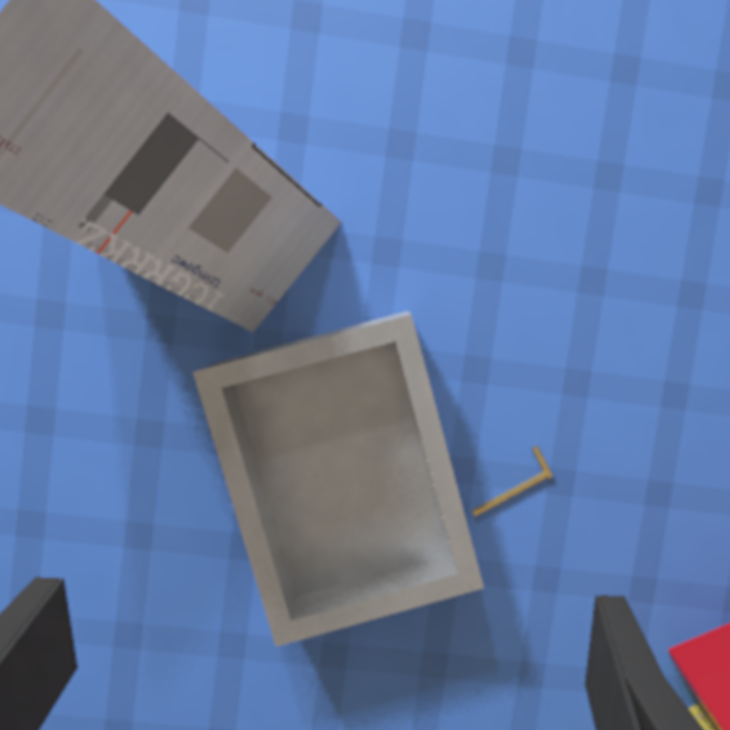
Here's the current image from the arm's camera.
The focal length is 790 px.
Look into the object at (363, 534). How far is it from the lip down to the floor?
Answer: 2.2 cm
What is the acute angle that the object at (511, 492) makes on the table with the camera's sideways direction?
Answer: 28 deg
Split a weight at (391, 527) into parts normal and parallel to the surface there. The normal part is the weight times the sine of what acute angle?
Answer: 90 deg
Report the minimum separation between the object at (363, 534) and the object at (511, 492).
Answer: 0.4 cm
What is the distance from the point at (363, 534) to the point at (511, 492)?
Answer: 6.0 cm
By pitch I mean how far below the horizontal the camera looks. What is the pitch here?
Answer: 84 deg
